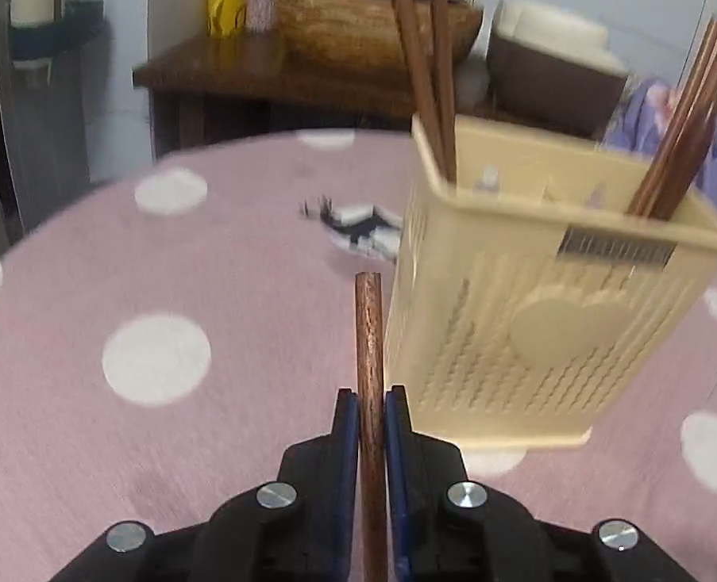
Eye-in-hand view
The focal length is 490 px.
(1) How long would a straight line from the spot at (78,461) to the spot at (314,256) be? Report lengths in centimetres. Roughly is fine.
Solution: 23 cm.
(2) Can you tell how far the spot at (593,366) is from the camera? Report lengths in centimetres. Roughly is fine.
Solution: 21 cm.
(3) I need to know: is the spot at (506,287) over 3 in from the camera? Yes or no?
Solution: Yes.
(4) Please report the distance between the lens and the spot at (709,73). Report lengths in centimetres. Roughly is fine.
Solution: 19 cm.
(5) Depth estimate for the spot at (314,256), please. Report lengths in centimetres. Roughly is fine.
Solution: 37 cm.
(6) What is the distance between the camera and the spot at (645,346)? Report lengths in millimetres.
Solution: 205 mm.
